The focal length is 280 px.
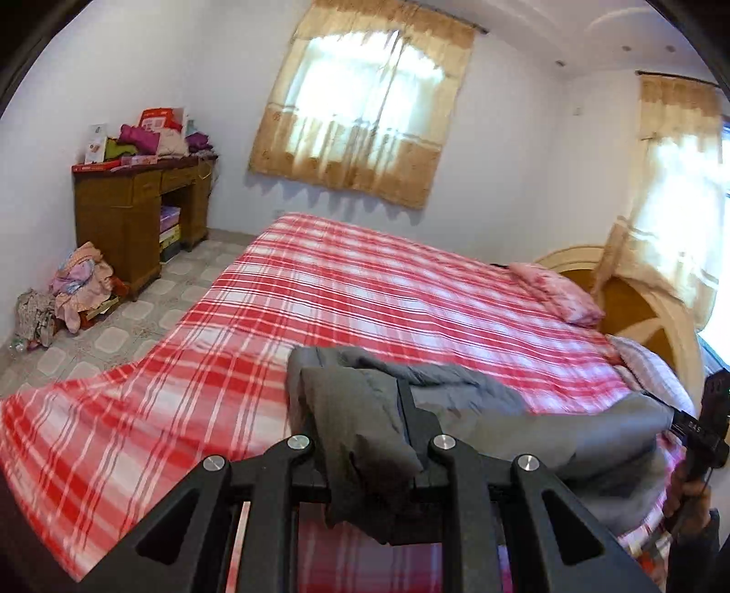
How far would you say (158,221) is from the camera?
1.282m

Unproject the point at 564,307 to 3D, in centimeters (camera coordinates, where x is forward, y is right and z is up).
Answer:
(115.1, 98.2, 2.8)

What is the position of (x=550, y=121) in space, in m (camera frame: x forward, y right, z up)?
(1.704, 1.668, 1.748)

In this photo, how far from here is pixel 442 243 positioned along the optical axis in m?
2.367

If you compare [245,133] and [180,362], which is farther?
[245,133]

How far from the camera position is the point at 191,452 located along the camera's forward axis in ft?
0.873

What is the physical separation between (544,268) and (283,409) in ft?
5.114

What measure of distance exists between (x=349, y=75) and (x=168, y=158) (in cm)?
141.3

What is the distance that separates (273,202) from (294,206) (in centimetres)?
18.2

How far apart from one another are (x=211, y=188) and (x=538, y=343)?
8.137ft

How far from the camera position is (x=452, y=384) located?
0.486 m

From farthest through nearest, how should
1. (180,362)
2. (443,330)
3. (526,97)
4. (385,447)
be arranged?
(526,97) → (443,330) → (180,362) → (385,447)

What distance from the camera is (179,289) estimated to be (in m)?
1.458

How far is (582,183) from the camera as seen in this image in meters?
1.475

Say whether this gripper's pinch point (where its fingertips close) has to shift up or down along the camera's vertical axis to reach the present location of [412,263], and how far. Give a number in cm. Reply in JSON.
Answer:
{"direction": "up", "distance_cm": 24.2}

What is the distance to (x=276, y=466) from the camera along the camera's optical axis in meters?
0.068

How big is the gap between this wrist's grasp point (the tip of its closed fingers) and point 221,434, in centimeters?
28.6

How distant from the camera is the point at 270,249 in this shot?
2.855 ft

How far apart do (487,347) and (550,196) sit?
196.1 centimetres

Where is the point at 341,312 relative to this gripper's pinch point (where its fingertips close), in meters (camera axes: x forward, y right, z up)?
(0.523, -0.059, 0.036)

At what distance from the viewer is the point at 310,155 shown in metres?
1.881

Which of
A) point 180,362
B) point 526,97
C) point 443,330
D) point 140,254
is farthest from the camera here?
point 526,97

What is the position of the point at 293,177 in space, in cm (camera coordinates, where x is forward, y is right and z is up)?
(195.9, -57.1, 105.9)

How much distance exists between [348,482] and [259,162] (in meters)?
2.319

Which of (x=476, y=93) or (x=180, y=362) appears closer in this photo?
(x=180, y=362)

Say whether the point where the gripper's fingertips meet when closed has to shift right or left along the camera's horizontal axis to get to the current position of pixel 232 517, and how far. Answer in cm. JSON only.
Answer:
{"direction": "left", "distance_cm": 3.8}

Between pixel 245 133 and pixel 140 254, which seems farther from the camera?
pixel 245 133
